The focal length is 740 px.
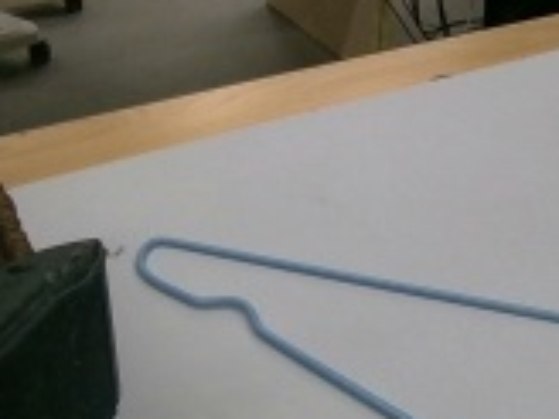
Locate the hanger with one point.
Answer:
[468, 379]

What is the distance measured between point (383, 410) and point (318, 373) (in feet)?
0.113

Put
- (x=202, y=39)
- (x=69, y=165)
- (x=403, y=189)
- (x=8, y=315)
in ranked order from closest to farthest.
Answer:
(x=8, y=315) → (x=403, y=189) → (x=69, y=165) → (x=202, y=39)

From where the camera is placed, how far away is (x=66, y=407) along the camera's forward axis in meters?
0.084

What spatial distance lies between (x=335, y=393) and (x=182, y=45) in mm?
1716

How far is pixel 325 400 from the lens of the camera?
31.5 cm

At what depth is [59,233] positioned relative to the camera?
0.408 m

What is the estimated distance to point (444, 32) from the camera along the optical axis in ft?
5.943

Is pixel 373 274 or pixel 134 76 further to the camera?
pixel 134 76

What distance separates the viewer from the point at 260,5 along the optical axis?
2163 mm

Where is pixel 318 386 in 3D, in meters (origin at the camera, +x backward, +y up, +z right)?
(-0.321, -0.077, 0.018)

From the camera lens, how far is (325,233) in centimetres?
40.6

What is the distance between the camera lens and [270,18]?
2.088 meters

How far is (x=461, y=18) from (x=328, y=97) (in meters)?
1.408

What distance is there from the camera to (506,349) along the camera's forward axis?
33.6cm

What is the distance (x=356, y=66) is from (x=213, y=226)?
26.0cm

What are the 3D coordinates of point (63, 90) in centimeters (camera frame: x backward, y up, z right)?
(-174.4, 26.8, -48.0)

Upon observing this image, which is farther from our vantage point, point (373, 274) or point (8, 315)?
point (373, 274)
